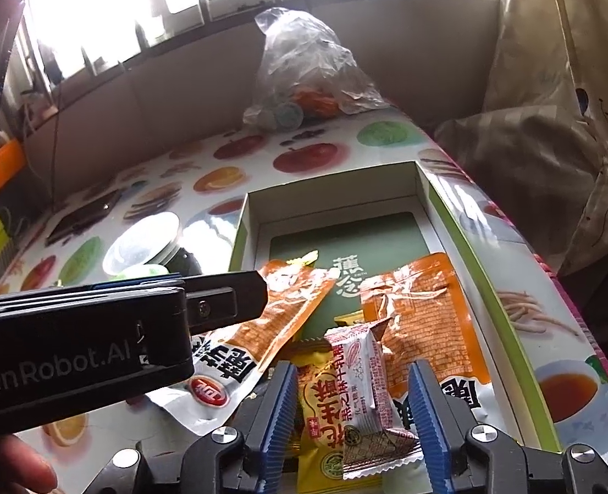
Input: Checking: how far is the surface at (264, 472) from my camera right now?
Output: 0.066m
Input: Report the point-to-point distance between the surface at (159, 156) and the surface at (264, 472).
Output: 0.664m
Input: For this image, is the surface at (519, 393) less than 0.23m away from the camera? Reply YES or NO.
Output: YES
Input: Guess how far the surface at (406, 16) is from the lens.
Output: 0.521m
